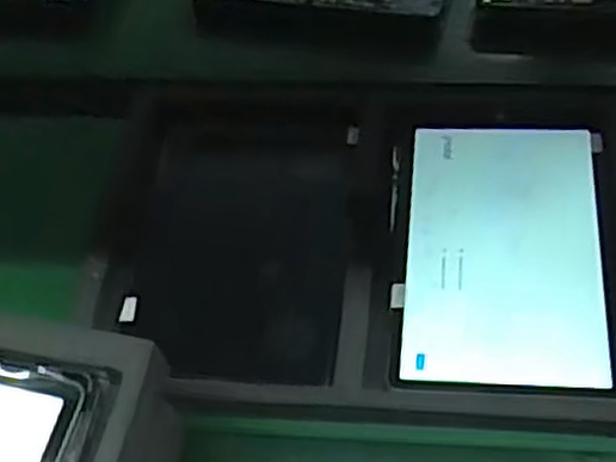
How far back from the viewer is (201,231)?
69.4 cm

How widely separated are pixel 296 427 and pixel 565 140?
13.59 inches

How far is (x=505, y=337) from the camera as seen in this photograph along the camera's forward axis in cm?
61.5

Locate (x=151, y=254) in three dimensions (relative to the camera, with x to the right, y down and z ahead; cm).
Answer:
(-12.6, 1.9, 68.5)

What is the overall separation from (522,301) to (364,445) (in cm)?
16.2

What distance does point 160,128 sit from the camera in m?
0.759

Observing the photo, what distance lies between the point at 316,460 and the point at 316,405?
0.038 metres

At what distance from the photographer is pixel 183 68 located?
93.1cm

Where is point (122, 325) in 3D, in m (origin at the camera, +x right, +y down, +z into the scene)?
(-0.142, 0.073, 0.655)

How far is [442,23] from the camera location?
0.853 m

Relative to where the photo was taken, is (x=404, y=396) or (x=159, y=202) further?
(x=159, y=202)

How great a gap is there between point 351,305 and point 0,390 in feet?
0.872

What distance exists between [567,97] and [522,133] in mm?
51

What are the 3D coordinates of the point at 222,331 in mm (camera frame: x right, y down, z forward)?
(-63, 74, 623)

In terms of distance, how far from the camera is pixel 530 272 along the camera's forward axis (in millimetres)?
644

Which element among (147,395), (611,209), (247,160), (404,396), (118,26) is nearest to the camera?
(147,395)

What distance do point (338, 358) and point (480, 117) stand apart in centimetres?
27.4

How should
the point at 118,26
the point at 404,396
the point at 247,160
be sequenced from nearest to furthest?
the point at 404,396, the point at 247,160, the point at 118,26

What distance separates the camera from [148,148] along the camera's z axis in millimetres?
752

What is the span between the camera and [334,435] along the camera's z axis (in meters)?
0.587

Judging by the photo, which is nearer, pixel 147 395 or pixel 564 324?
pixel 147 395

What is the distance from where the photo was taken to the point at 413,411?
59.7 cm

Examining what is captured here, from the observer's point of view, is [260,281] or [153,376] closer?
[153,376]
